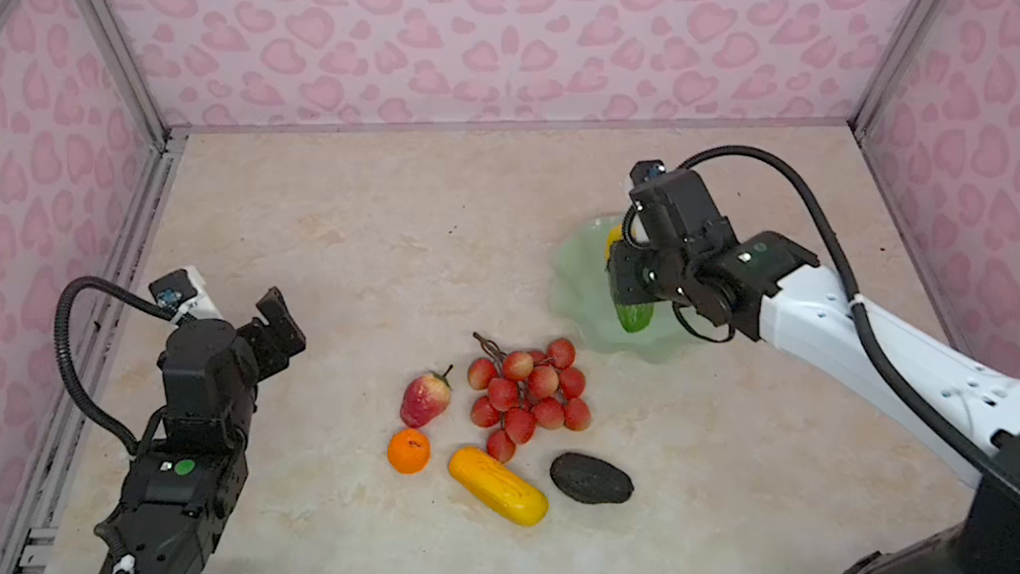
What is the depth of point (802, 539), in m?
0.824
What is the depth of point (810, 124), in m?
1.263
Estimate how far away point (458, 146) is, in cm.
121.1
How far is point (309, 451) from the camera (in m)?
0.889
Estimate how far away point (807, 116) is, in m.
1.266
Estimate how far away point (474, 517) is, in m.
0.838
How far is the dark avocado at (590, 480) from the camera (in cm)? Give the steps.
Edge pixels: (551, 464), (630, 496)
True span ≈ 9.3 cm
Span in the image = √((630 - 551)² + (496 - 464)²) = 85 px
Focal length ≈ 740 px
Distance = focal length · true span / span in the image = 740 · 9.3 / 85 = 81.0 cm
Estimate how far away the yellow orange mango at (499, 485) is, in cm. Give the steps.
Edge pixels: (453, 453), (545, 517)
True span ≈ 12.5 cm
Span in the image = √((545 - 453)² + (517 - 453)²) = 112 px
Distance = focal length · true span / span in the image = 740 · 12.5 / 112 = 82.6 cm
